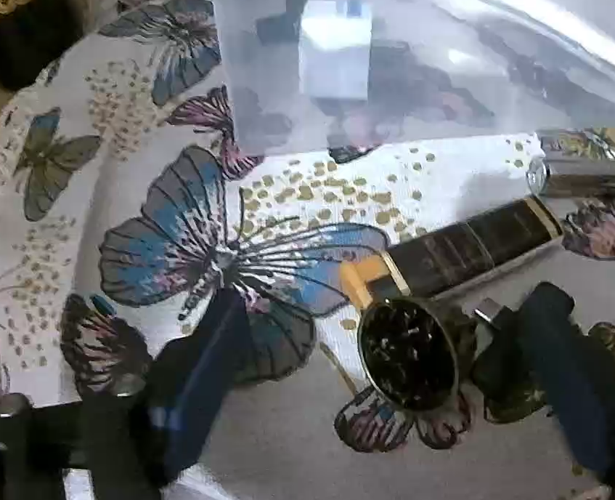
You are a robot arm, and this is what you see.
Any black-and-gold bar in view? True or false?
true
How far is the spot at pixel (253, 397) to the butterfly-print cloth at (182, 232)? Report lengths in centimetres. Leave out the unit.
6.1
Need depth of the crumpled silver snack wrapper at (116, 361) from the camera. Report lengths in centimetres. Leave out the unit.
crumpled silver snack wrapper not found
